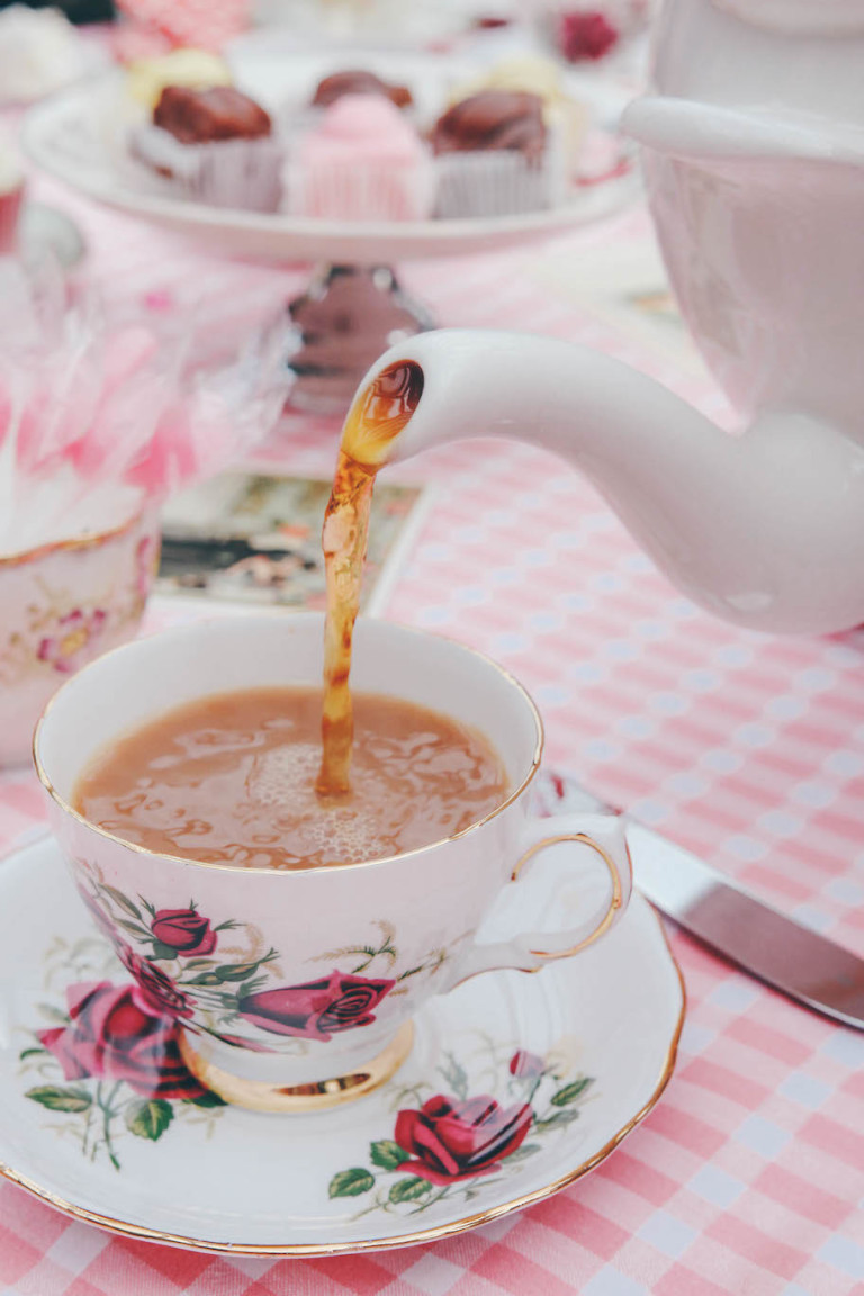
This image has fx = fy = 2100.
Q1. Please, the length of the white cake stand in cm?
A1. about 21.3 cm

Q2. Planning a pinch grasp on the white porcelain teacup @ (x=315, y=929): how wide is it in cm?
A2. about 10.4 cm

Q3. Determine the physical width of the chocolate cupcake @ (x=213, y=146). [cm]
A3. about 5.3 cm

